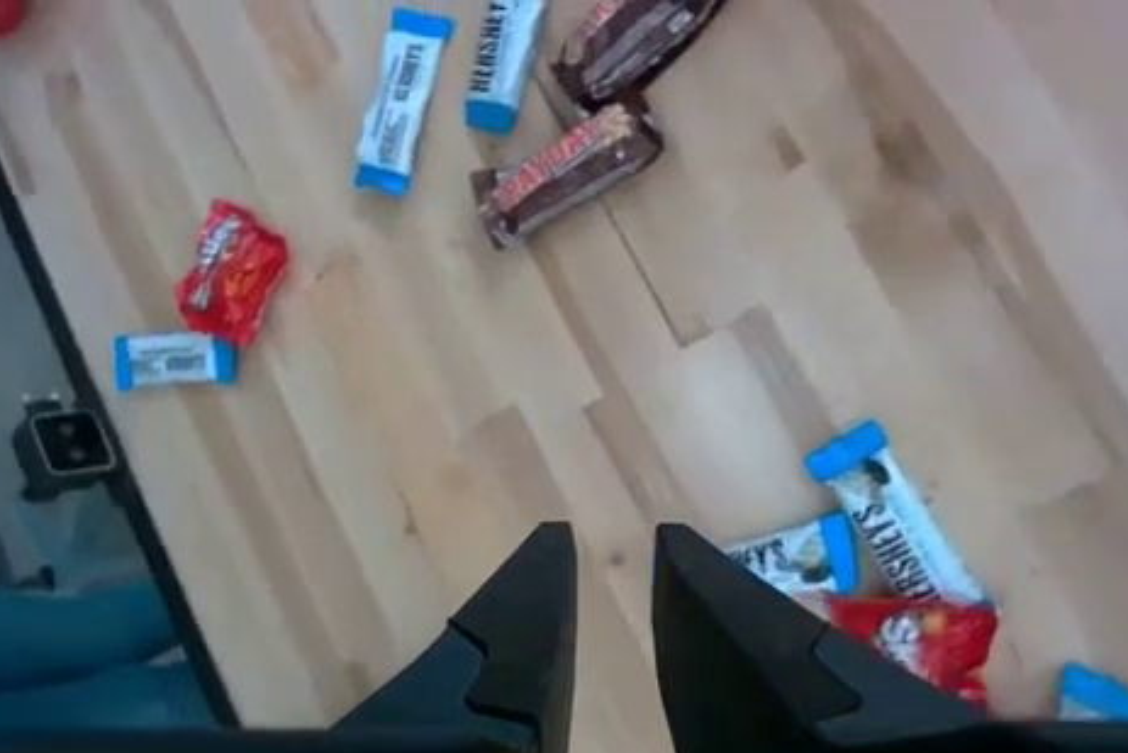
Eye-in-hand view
If sunlight bounced off a mirror at the dark brown candy bar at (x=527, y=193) and landed on the red pack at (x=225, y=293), which way in the frame would the reflected light travel, left or right? Format: JSON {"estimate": "left"}
With only rightward moves allowed in the camera's view, which of the dark brown candy bar or the red pack should be moved to close the gap between them? Format: JSON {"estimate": "the red pack"}
